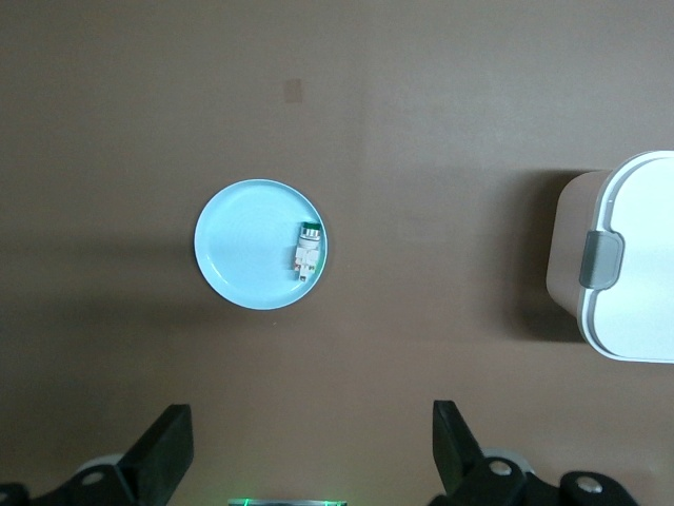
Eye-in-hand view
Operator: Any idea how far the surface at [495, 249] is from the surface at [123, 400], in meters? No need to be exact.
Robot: 0.61
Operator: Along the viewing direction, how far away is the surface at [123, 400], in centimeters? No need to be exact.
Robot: 63
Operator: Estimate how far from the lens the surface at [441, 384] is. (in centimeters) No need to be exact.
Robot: 64
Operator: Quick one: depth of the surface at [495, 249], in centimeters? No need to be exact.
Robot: 59
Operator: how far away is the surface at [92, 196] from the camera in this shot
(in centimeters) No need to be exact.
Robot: 57
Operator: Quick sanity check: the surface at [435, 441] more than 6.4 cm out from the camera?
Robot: yep
